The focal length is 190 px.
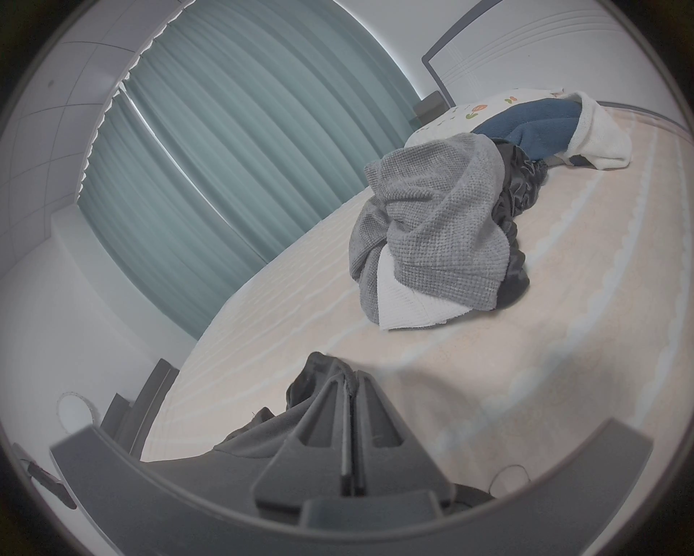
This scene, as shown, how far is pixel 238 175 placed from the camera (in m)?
1.11

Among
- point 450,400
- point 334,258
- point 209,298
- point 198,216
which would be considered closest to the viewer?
point 450,400

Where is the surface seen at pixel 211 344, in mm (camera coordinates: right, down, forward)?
(-576, 284, 670)

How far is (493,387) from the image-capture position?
9.6cm

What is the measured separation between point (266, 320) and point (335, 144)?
3.865ft

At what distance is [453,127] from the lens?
46.5 cm

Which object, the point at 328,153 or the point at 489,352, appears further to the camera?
the point at 328,153

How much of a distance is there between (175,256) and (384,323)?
76.57 inches

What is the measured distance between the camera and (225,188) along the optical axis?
1143 millimetres

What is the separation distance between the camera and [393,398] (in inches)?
5.40

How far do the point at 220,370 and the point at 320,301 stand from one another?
369 mm

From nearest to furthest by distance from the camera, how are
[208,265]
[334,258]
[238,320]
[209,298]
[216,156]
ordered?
[334,258] → [238,320] → [216,156] → [208,265] → [209,298]

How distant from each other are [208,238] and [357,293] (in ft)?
5.09

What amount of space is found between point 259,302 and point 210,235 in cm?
110.6

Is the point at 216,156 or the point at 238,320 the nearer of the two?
the point at 238,320

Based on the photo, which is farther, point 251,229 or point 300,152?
point 251,229

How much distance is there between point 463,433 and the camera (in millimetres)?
88

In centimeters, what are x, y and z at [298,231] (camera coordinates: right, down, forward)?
(-35.9, -35.0, 135.0)

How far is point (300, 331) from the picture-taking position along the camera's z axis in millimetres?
308

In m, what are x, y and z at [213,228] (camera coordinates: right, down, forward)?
(-1.046, -0.390, 1.251)

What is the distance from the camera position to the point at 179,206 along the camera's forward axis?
1098 millimetres

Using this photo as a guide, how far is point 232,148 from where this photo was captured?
1.01 m

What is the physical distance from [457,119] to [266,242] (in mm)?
1375
